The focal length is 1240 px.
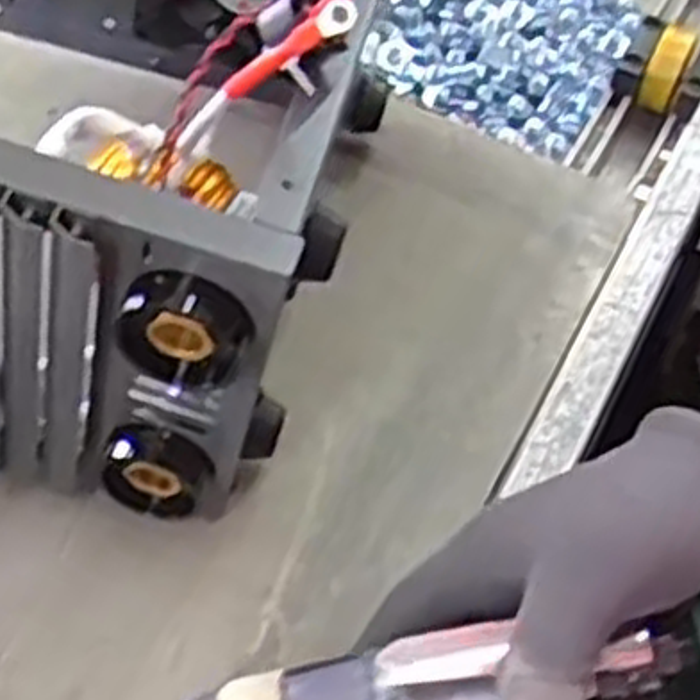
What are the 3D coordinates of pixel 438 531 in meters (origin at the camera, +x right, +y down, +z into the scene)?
(0.033, 0.067, 0.462)

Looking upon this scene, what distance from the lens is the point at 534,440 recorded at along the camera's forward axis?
476 mm

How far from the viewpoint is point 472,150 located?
1.848ft

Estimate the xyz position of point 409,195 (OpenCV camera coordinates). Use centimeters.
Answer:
(2.7, -6.9, 55.0)

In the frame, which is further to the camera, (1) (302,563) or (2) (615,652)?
(1) (302,563)

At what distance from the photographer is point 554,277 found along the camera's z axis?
52.2 cm

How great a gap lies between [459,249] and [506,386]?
0.069m

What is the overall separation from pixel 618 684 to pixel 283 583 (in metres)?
0.125

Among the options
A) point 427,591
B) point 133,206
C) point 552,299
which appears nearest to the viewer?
point 133,206

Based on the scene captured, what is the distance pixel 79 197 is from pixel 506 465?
21.7 cm

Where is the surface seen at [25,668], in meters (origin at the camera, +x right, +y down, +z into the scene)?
(-0.107, 0.105, 0.417)

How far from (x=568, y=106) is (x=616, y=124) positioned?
4.0cm

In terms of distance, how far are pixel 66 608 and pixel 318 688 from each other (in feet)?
0.334

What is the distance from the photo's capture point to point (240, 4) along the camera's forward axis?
20.11 inches

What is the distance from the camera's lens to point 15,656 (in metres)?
0.420

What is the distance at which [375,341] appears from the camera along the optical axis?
500mm

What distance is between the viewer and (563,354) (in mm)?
504

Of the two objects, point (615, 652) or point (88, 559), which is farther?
point (88, 559)

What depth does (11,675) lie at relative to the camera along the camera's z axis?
0.416m

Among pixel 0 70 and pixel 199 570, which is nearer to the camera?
pixel 199 570

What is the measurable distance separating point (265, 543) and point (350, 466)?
44 millimetres

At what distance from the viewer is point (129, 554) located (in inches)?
17.34

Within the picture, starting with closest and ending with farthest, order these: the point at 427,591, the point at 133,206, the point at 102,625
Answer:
the point at 133,206 → the point at 427,591 → the point at 102,625
